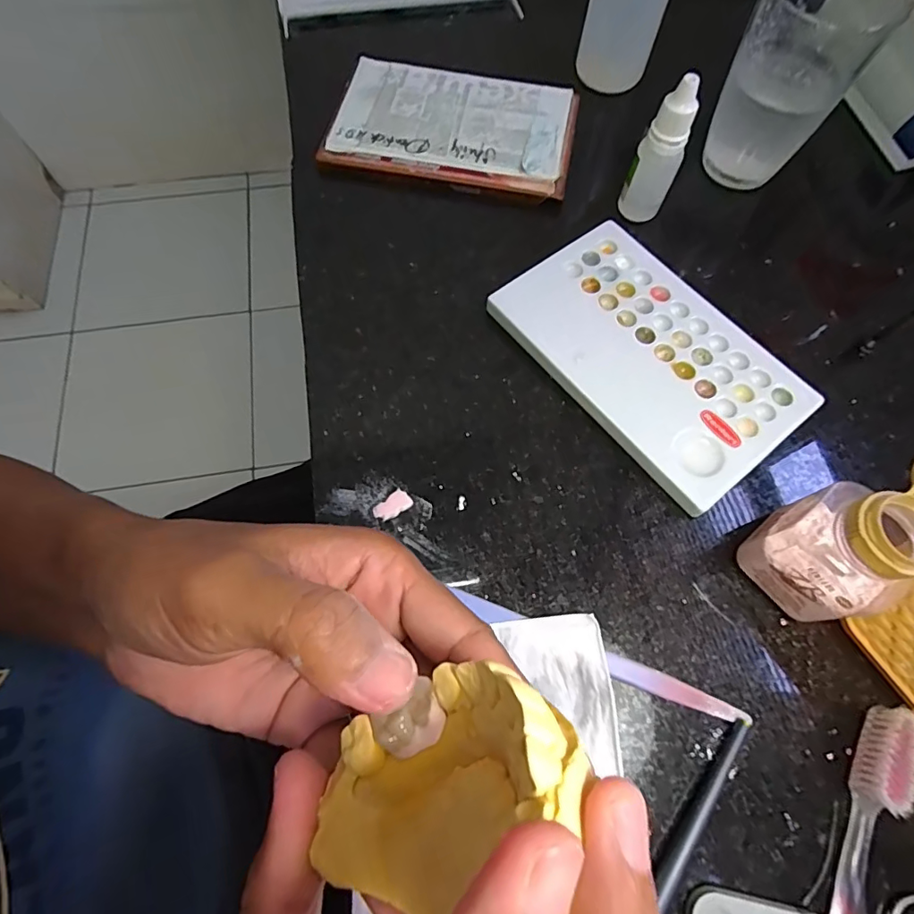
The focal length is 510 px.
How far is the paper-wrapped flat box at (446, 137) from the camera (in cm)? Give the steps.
Endpoints: (337, 109), (570, 146)
Physical size: about 15.0 cm
Size in pixels = sqrt((570 - 337)^2 + (146 - 109)^2) = 236 px
Distance from the camera = focal length * physical size / size in pixels = 510 * 15.0 / 236 = 32.4 cm
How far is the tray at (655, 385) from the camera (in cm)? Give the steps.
Endpoints: (552, 254), (759, 463)
Physical size: about 15.6 cm
Size in pixels = sqrt((759 - 552)^2 + (463 - 254)^2) = 294 px
Distance from the camera = focal length * physical size / size in pixels = 510 * 15.6 / 294 = 27.1 cm
